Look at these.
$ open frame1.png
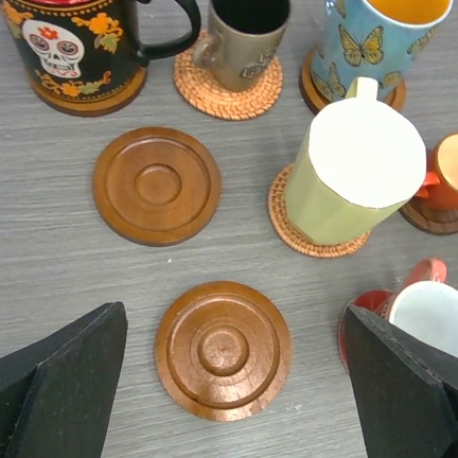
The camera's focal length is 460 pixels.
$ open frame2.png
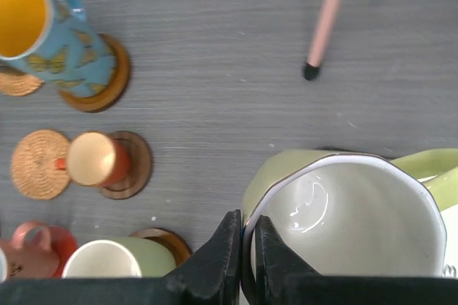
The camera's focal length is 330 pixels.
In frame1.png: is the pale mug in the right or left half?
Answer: Right
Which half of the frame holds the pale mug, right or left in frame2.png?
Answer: Left
